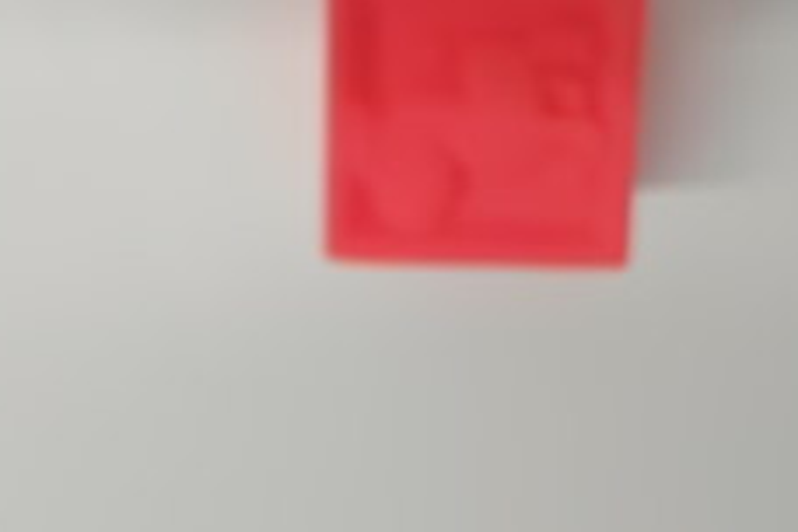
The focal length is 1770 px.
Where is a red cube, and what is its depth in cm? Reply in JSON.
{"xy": [481, 36], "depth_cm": 29.9}
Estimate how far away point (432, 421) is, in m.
0.373
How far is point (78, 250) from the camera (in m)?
0.363
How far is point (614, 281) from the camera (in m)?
0.363
